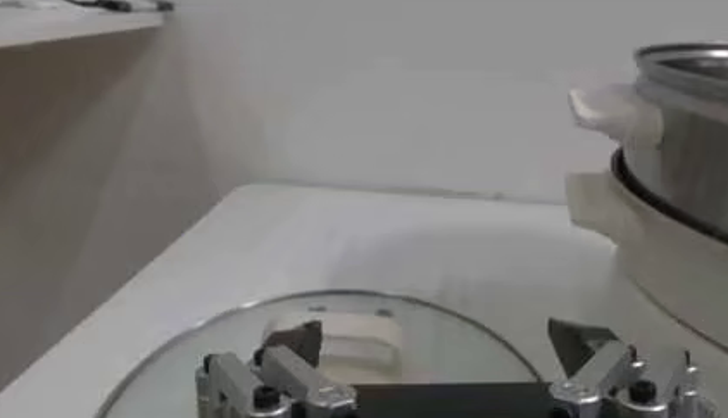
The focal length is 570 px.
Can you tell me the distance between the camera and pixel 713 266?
0.866 feet

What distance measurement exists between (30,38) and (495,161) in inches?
19.38

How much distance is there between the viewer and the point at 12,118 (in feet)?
2.570

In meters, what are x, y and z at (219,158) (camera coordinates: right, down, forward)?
(-0.185, -0.067, 0.753)

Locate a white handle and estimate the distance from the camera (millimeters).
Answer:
(352, 337), 327 millimeters

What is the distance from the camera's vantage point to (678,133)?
0.910 feet

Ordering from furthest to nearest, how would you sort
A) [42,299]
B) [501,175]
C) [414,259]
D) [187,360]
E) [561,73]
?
[42,299] > [501,175] > [561,73] > [414,259] > [187,360]

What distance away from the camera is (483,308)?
1.554 feet

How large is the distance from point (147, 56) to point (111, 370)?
0.443 metres

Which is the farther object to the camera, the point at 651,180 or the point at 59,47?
the point at 59,47

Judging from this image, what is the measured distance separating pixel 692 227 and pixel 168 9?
2.058ft

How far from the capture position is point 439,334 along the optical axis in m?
0.431

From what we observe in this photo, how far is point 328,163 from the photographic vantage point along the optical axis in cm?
72.8

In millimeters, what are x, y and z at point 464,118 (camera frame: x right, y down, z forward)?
(122, -108, 670)

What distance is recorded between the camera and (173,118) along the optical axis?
2.438ft

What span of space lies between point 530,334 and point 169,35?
54.7cm

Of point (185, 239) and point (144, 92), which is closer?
point (185, 239)

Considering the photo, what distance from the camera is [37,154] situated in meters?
0.798
